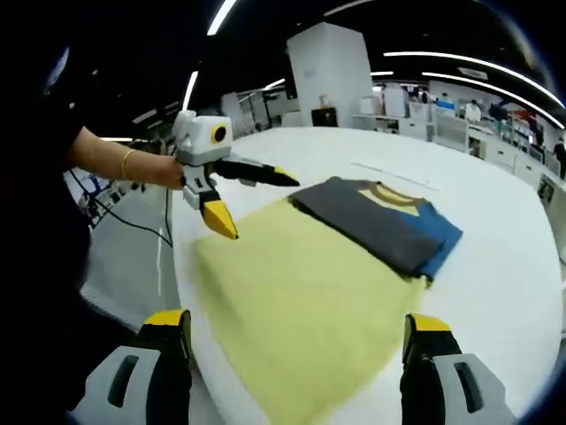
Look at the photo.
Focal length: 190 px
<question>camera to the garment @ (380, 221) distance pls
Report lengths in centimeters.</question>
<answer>about 30.0 cm</answer>
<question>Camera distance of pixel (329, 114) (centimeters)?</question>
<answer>about 245.9 cm</answer>
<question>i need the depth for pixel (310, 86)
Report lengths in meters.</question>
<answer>about 2.524 m</answer>
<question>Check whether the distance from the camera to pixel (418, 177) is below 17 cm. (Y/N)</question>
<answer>N</answer>
